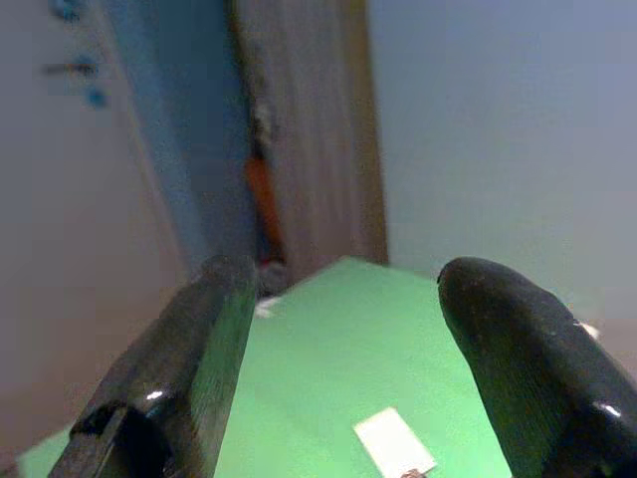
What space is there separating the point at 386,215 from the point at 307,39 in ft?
1.348

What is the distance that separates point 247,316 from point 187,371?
0.034m

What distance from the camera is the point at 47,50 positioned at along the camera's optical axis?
0.889 m

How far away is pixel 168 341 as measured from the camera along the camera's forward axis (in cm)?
6.5

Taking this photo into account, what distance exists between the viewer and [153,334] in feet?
0.220

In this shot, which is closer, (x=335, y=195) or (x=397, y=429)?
(x=397, y=429)

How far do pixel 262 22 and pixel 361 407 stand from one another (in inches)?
32.19

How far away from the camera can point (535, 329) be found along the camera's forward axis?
6.8 centimetres

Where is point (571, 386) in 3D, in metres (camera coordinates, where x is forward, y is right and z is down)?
(0.058, 0.036, 0.021)

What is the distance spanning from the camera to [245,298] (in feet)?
0.298

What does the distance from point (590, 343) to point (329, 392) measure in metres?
0.486

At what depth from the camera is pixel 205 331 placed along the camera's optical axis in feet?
0.221

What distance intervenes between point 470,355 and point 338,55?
0.820m

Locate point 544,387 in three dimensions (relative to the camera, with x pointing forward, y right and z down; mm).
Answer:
(62, 34, 23)

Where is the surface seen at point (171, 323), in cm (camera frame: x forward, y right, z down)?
(6.9, -2.5, 1.4)

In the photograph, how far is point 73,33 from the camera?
0.913m

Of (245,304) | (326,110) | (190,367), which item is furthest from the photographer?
(326,110)

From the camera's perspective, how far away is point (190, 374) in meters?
0.061

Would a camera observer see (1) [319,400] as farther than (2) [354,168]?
No

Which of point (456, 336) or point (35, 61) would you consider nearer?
point (456, 336)

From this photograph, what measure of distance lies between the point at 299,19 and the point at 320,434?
2.550 ft

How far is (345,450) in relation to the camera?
43.6 centimetres

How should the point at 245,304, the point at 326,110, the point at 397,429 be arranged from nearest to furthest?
the point at 245,304 → the point at 397,429 → the point at 326,110
